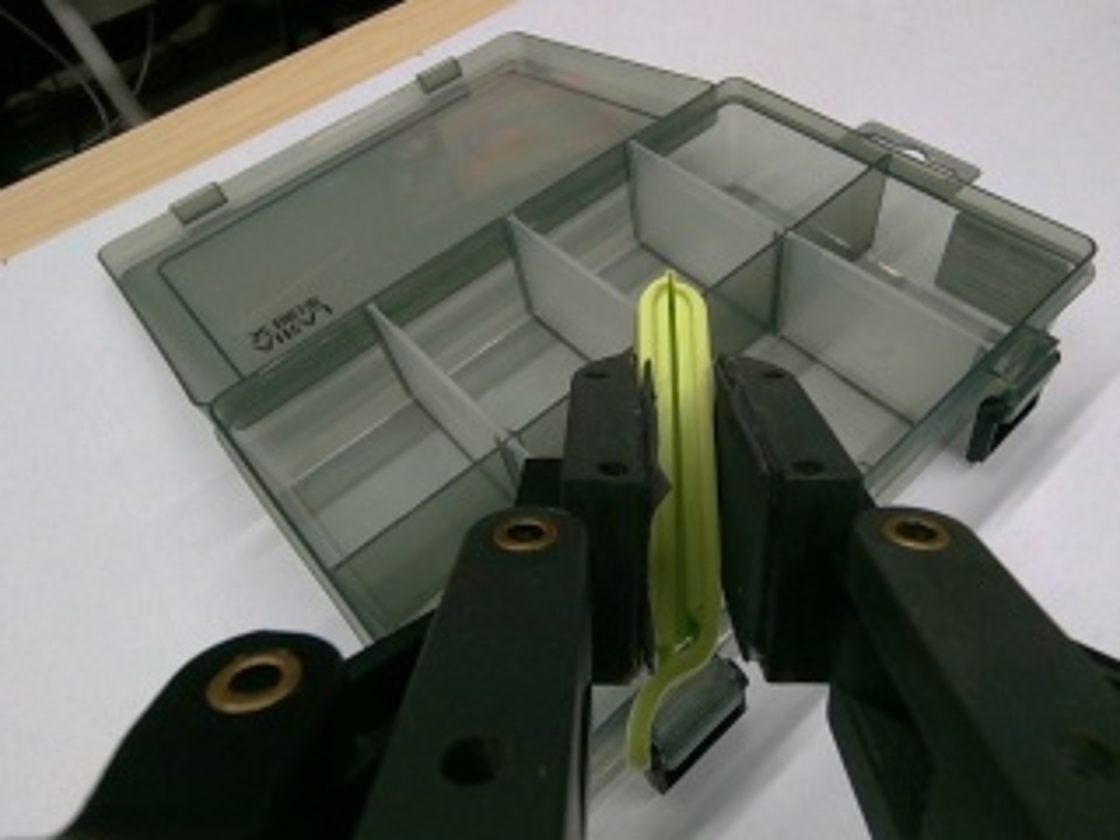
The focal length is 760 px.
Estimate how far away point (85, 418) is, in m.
0.243
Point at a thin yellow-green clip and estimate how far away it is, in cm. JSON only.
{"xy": [673, 355], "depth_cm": 9.8}
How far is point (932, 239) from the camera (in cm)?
22.8
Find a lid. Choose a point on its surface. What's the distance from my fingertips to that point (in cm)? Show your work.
Where the fingertips would meet: pixel (695, 463), depth ≈ 11.2 cm
Lid: pixel (267, 253), depth ≈ 27.3 cm
Forward = object depth − fingertip depth = 27.3 − 11.2 = 16.1 cm
Right of the fingertips ≈ -13.9 cm
Down from the fingertips ≈ -6.6 cm
Total distance = √(forward² + right² + down²) = √(16.1² + (-13.9)² + (-6.6)²) = 22.3 cm
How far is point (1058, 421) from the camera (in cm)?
21.0
